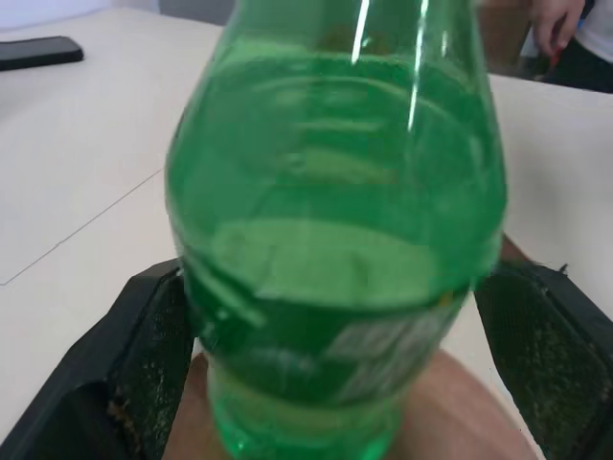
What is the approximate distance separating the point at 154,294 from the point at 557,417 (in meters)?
0.076

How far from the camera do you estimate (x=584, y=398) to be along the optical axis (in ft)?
0.201

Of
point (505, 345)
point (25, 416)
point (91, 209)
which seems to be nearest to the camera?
point (25, 416)

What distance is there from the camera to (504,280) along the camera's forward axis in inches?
3.18

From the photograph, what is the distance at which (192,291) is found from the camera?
78 millimetres

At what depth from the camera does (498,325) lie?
83mm

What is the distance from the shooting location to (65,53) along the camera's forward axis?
0.424m

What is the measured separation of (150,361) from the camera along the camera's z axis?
66 mm

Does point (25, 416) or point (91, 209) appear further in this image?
point (91, 209)

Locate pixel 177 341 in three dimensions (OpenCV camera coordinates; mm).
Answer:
(-26, 23, 77)

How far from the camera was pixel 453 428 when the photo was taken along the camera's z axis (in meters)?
0.135

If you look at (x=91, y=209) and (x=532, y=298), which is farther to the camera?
(x=91, y=209)

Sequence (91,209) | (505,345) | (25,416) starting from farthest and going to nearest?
(91,209) > (505,345) > (25,416)

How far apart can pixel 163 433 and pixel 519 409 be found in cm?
7.1

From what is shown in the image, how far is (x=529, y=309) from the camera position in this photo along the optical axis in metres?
0.073

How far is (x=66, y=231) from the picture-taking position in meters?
0.216

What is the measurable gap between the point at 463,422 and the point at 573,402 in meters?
0.087

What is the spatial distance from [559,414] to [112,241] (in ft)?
0.702

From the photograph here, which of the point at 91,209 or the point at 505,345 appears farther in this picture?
the point at 91,209

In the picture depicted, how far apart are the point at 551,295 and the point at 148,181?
247 millimetres

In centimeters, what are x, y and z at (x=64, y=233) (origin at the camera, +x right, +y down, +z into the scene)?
(-13.9, 0.1, 21.5)

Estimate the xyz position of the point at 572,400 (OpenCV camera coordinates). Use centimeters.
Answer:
(4.5, 2.9, 6.3)
